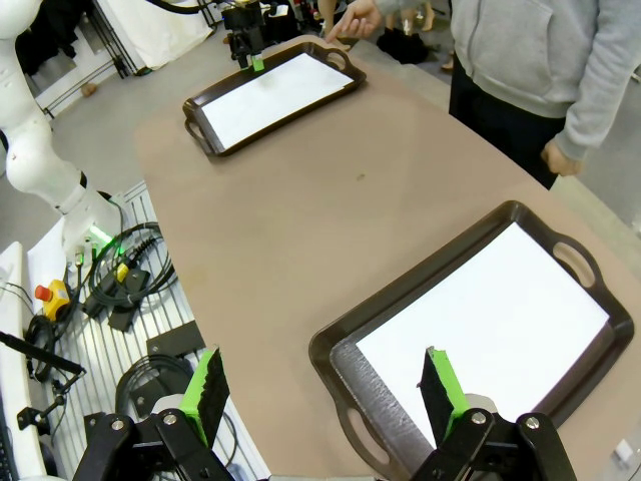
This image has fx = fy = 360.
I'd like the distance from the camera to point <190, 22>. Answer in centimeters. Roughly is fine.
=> 296 centimeters
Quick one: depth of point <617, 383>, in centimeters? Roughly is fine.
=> 35 centimeters
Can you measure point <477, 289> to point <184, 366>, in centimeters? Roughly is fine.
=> 53 centimeters
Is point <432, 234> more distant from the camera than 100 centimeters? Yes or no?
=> no
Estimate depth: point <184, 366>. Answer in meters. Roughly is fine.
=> 0.63 meters
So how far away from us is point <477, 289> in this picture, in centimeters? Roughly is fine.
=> 46 centimeters
